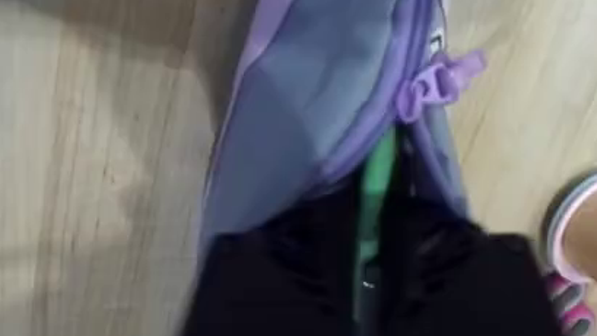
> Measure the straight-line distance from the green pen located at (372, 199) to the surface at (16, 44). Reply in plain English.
From the green pen located at (372, 199) to the surface at (16, 44) it is 14.5 centimetres.
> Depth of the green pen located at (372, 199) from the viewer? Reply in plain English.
The scene depth at the green pen located at (372, 199) is 17.4 centimetres.
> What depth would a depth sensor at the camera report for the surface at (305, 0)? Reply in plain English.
As far as I can tell, the surface at (305, 0) is 20.2 centimetres from the camera.
